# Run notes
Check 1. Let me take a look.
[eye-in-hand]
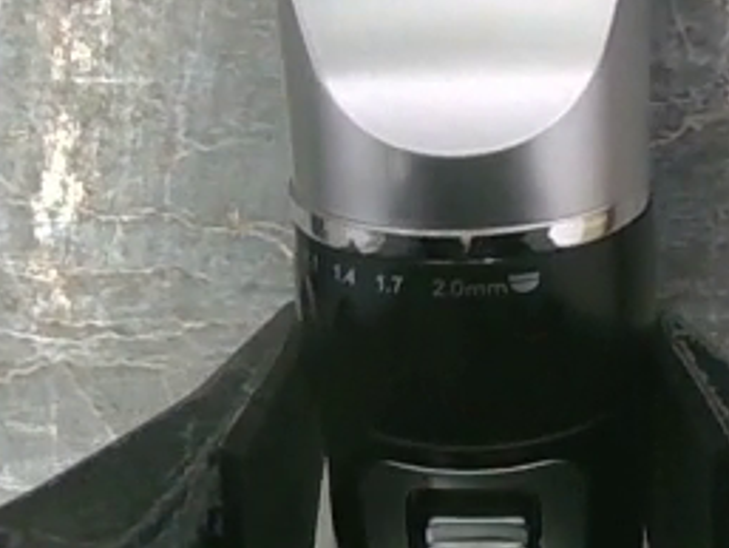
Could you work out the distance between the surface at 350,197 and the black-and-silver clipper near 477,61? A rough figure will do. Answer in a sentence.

The distance is about 2 cm.

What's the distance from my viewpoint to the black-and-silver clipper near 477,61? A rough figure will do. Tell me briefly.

Around 10 cm.

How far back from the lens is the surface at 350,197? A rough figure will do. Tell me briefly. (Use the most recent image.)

Looks like 11 cm.

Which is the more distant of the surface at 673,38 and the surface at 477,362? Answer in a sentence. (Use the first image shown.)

The more distant is the surface at 673,38.

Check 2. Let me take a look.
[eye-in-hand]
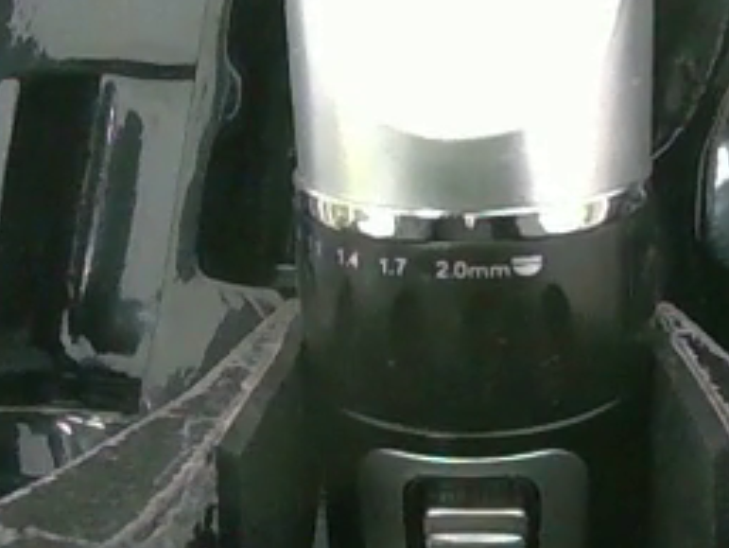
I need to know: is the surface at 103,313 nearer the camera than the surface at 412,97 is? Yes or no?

no

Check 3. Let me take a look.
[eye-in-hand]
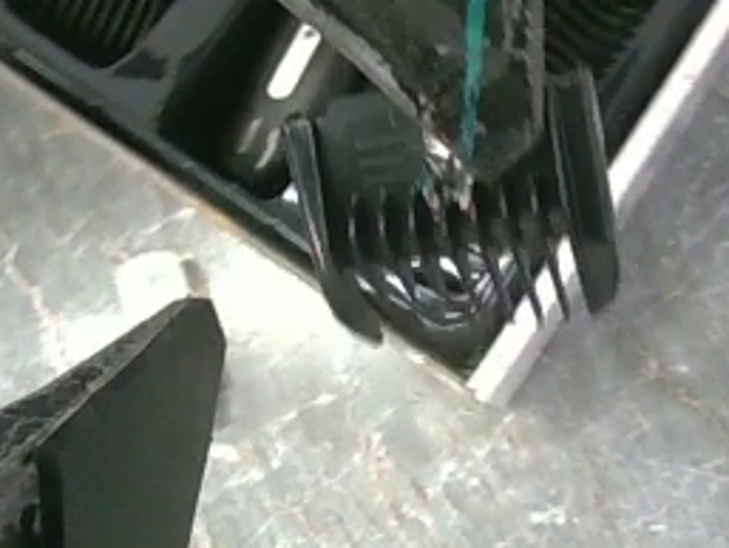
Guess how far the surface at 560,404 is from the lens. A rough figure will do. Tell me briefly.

Somewhere near 34 cm.

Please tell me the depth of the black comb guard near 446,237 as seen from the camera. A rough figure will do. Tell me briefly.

17 cm or so.

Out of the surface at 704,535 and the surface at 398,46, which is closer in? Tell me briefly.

the surface at 398,46

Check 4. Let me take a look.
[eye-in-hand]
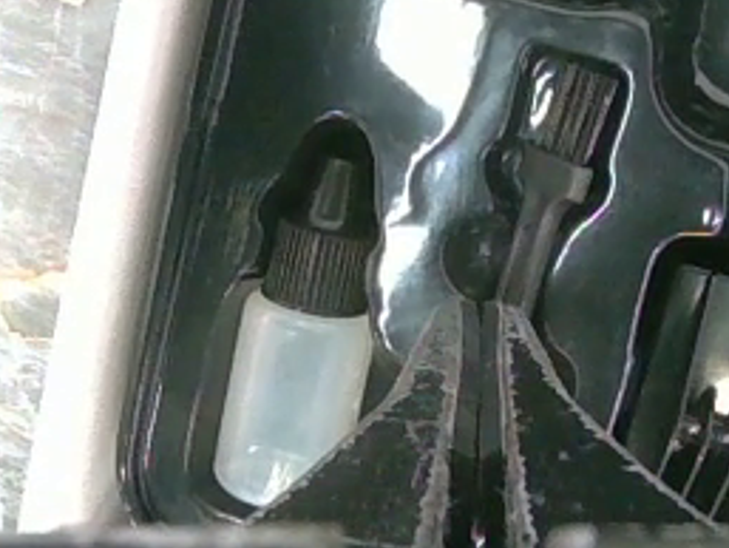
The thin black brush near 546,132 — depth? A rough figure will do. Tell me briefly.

Maybe 15 cm.

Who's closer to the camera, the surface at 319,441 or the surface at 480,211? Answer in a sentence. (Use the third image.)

It's the surface at 480,211.

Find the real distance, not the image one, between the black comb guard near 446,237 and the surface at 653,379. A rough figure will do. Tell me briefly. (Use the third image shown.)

Approximately 18 cm.

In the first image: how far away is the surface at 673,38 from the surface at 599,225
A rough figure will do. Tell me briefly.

Roughly 4 cm in a straight line.

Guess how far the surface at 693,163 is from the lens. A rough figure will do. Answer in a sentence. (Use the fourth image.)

It's 15 cm away.

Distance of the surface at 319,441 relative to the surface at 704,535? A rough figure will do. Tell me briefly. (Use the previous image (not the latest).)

About 12 cm apart.

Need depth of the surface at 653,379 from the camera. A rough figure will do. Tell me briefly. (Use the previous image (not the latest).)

33 cm from the camera.

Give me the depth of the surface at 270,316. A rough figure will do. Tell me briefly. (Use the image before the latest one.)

Roughly 36 cm from the viewpoint.

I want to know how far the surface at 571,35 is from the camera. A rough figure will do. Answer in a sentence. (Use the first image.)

It's roughly 10 cm from the lens.

